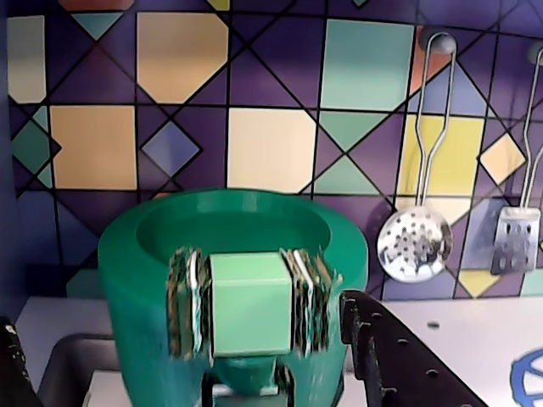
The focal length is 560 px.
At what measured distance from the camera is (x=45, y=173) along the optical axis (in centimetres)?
31.4

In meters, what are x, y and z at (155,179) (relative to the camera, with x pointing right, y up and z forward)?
(-0.078, 0.013, 0.319)

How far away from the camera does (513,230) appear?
35.0 cm

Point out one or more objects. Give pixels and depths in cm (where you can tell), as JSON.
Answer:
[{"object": "skimmer", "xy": [415, 244], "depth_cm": 33.2}, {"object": "spatula", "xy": [515, 240], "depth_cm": 35.3}, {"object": "green recipient", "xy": [145, 281]}, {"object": "white counter", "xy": [458, 340]}]

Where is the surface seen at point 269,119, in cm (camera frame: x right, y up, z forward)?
(-1.2, 4.6, 31.2)

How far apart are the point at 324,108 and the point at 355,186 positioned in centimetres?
5.2

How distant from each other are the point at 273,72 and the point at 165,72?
0.193 feet

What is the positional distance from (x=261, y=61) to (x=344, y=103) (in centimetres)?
5.2

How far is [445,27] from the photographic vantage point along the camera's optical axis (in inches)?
11.74

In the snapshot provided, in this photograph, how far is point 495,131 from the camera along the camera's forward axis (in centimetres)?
32.8

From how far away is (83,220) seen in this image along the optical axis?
0.33 m

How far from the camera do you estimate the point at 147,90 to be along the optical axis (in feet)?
0.98

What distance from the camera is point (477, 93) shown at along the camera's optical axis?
317 mm

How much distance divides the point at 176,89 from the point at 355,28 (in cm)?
10.3

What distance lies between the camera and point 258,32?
0.959 feet
